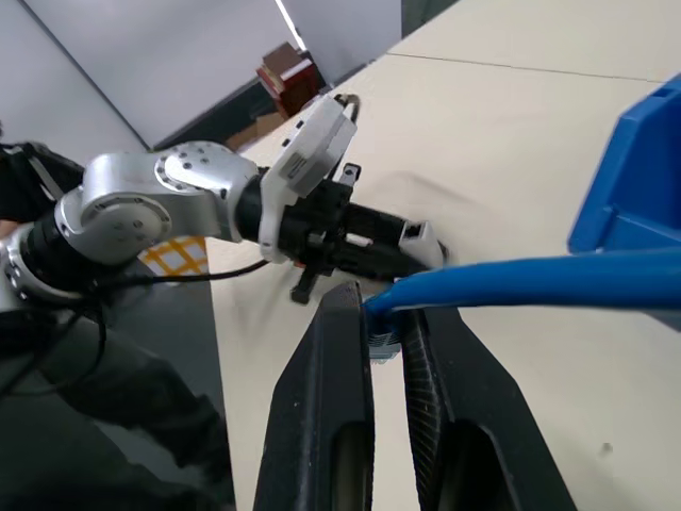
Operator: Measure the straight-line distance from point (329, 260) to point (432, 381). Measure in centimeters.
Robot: Approx. 19.8 cm
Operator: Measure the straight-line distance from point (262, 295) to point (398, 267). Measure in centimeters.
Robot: Approx. 13.9 cm
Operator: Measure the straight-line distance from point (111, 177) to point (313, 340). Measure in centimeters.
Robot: Approx. 24.5 cm
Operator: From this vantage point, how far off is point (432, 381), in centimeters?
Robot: Approx. 6.5 cm
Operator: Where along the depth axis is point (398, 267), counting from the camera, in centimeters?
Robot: Approx. 25.9 cm
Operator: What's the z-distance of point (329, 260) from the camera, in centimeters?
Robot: Approx. 26.2 cm
